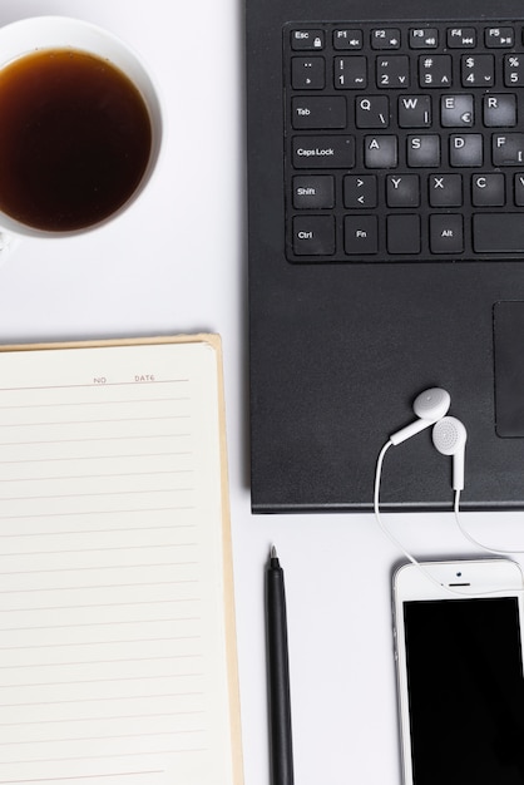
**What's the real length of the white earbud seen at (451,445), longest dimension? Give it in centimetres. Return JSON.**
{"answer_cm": 3.3}

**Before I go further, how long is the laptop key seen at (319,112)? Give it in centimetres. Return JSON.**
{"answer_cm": 2.4}

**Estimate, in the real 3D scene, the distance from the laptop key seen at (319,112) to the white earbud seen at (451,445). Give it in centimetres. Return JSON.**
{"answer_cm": 16.2}

